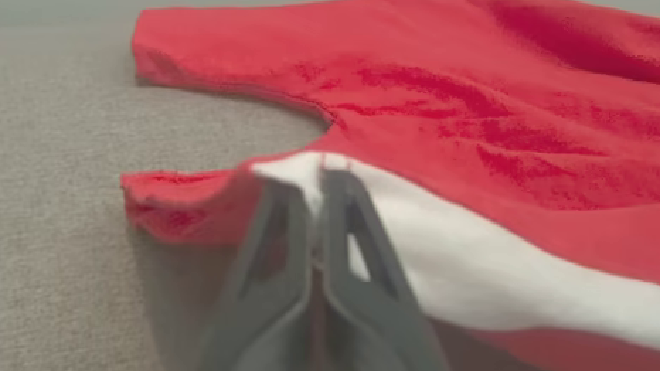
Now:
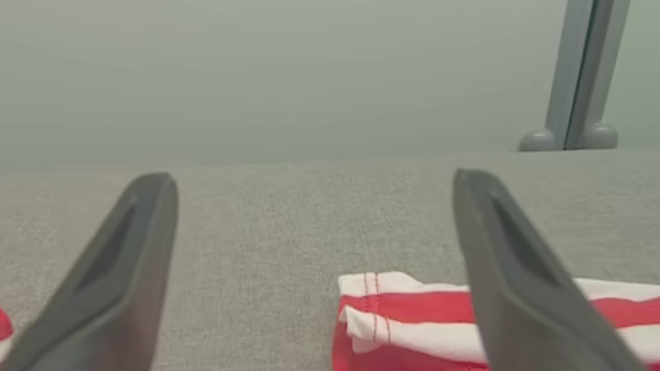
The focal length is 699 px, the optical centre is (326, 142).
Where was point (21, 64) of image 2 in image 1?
out of view
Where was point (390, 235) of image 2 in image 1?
[157, 111]
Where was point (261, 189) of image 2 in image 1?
out of view
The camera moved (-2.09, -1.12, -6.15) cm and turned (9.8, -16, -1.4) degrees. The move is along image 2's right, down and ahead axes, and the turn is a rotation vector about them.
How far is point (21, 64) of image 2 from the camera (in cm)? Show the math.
Same point in image 1: out of view, so can't triangulate
Estimated depth ≈ 65.2 cm
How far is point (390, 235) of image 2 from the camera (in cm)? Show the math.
Same point in image 1: (157, 111)
Lens distortion: small
Without the rotation = (157, 111) rotated by (-9.8, 16, 1.4) degrees = (355, 229)
Disparity in x = 355 − 390 = -35 px
Pixels from centre = 355 − 326 = 29 px
Depth = (focal length × move right − pixels from centre × move ahead) / disparity = (699 × (-2.09) − 29 × (-6.15)) / (-35) = (-1460.91 − (-178.35)) / (-35) = -1282.56 / (-35) = 36.6 cm
